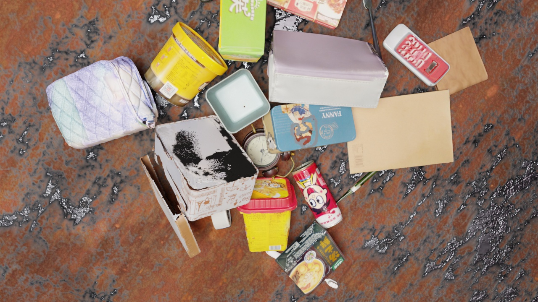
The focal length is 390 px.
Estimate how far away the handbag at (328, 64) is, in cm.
70.8
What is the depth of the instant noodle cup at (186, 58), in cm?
70.8
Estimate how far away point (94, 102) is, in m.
0.659
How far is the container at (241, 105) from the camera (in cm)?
72.1
